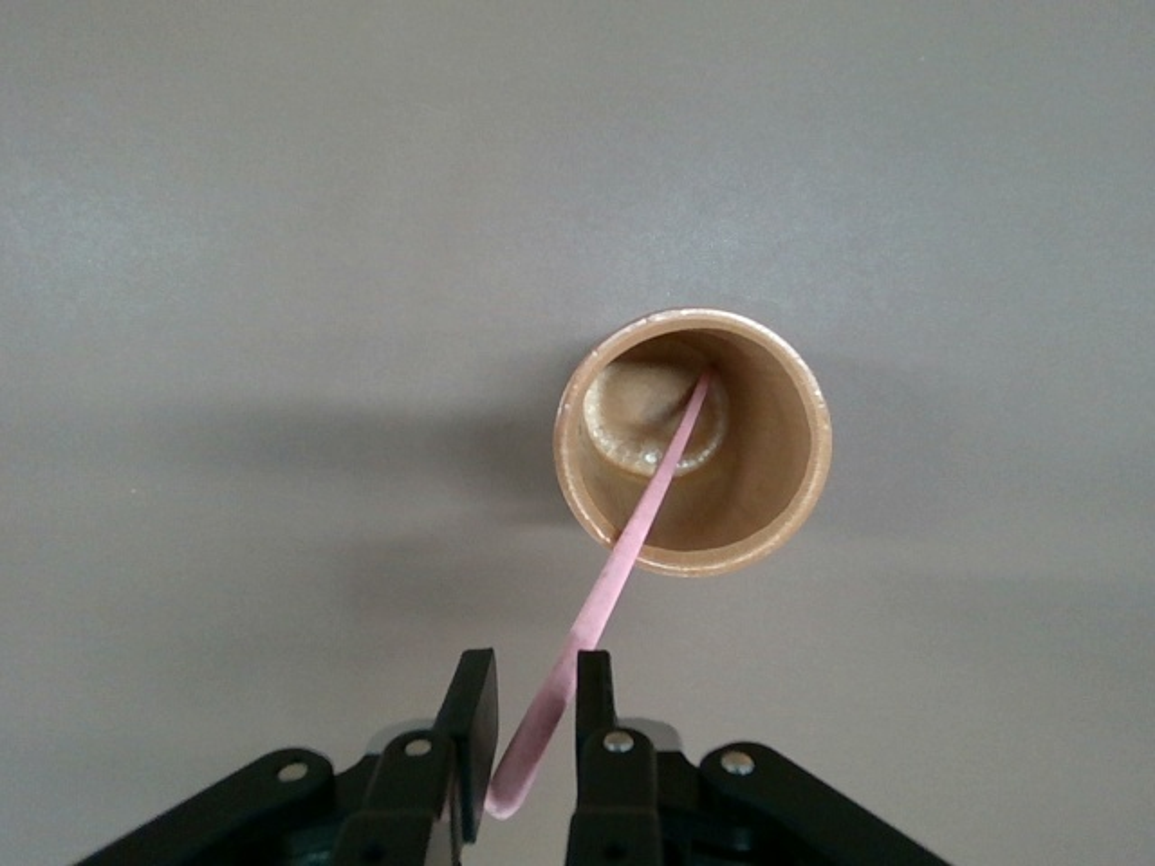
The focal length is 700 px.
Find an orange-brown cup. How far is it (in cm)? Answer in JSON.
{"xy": [755, 464], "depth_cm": 25.9}
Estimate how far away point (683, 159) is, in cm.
31.1
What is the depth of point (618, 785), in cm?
10.6
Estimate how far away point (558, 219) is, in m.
0.32
